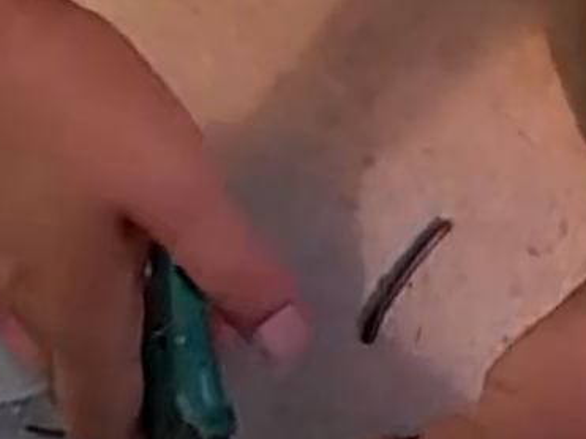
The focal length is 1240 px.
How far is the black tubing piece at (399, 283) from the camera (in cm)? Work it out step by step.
Endpoints: (442, 216), (358, 339)
Real size ~ 5.8 cm
Apparent size = sqrt((442 - 358)**2 + (339 - 216)**2) = 149 px
Depth = focal length * real size / apparent size = 1240 * 5.8 / 149 = 48.3 cm
